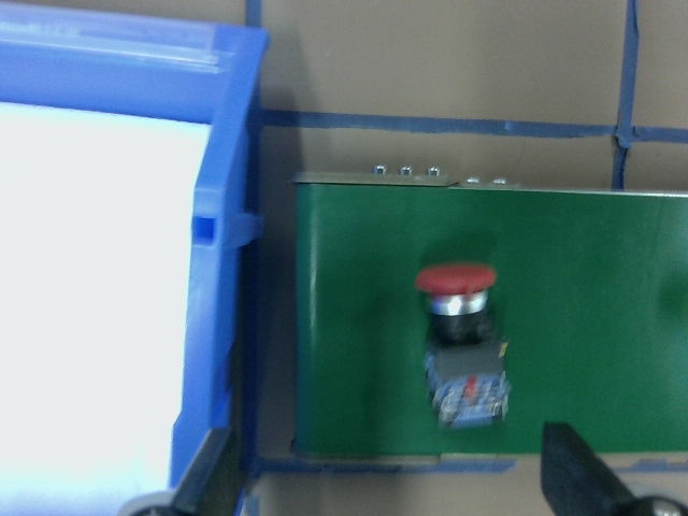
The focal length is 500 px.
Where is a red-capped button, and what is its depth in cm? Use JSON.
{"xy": [447, 278], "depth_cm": 25.3}
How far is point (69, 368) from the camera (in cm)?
29.4
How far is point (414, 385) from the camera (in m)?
0.267
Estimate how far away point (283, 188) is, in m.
0.325
